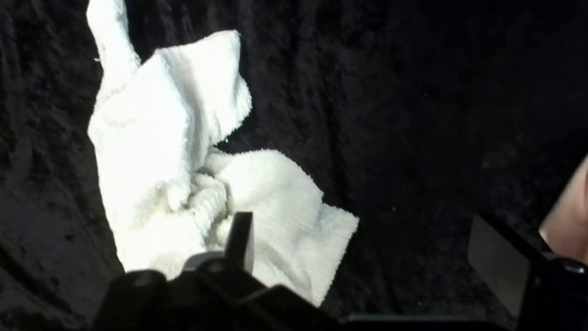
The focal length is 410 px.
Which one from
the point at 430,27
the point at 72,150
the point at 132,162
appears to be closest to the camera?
the point at 132,162

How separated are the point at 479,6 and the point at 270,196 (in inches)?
7.62

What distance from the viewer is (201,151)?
0.924 ft

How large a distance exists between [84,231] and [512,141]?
1.098ft

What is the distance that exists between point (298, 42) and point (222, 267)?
8.49 inches

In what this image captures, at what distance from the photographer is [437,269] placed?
308mm

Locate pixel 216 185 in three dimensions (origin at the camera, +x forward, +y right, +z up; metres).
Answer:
(0.279, -0.054, -0.014)

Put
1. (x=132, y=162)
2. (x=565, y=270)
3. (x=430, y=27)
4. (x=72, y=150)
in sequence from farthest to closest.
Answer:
1. (x=72, y=150)
2. (x=430, y=27)
3. (x=132, y=162)
4. (x=565, y=270)

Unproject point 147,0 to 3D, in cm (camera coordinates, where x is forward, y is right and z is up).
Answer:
(29.5, -10.7, 12.0)

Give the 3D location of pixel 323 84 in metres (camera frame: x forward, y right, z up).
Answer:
(0.296, 0.021, 0.059)

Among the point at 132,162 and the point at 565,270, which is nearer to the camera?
the point at 565,270

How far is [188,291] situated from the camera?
0.363 feet

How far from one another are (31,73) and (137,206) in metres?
0.152

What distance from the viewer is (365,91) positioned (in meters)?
0.295

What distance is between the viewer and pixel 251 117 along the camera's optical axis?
0.303 metres

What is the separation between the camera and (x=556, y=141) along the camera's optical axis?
0.942 ft

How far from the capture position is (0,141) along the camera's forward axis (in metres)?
0.320

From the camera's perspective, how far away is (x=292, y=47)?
294 mm

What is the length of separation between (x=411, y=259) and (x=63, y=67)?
0.991 ft

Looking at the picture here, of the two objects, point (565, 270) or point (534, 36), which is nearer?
point (565, 270)

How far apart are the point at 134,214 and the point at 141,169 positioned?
0.029m

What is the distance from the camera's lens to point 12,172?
1.062 feet
